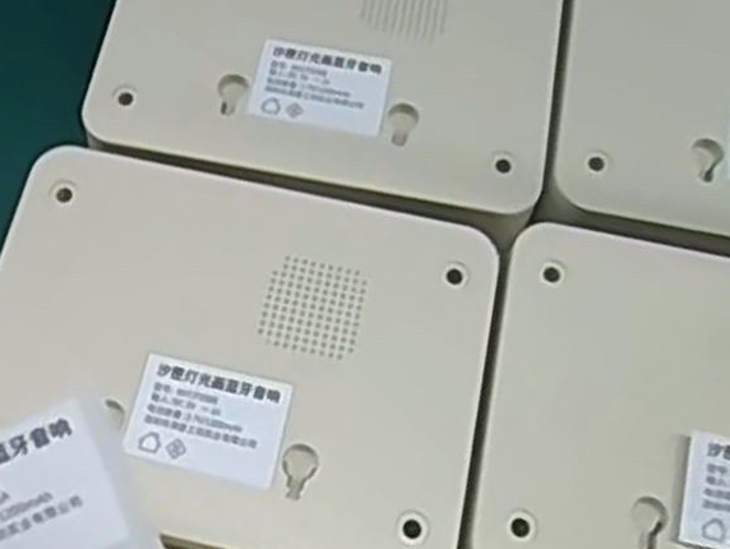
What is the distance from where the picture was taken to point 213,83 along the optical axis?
30.9 centimetres

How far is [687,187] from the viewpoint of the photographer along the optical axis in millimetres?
309

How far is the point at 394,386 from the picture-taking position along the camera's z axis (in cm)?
28.0

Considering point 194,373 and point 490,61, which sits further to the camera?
point 490,61

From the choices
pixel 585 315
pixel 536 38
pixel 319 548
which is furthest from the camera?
pixel 536 38

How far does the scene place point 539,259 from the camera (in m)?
0.297

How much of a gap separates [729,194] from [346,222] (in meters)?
0.112

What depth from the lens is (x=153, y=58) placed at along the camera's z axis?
1.016ft

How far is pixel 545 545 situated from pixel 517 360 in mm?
49

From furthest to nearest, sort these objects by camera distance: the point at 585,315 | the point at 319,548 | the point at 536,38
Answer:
the point at 536,38, the point at 585,315, the point at 319,548

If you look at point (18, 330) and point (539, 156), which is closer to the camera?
point (18, 330)

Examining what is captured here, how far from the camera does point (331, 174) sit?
301mm

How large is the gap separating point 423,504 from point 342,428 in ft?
0.094

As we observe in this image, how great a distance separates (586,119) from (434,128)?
4.6 cm

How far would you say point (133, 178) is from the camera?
29.7cm

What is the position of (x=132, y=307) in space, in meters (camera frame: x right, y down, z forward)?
(-0.065, 0.009, 0.282)

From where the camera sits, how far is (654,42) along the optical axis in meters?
0.327

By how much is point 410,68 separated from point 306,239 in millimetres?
66

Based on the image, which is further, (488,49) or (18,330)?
(488,49)

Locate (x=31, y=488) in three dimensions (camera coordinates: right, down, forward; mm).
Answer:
(-61, 39, 184)

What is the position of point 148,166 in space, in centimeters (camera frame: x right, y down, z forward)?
(-6.4, -3.2, 29.7)

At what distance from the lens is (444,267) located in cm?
29.4

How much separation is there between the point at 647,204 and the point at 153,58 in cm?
15.5
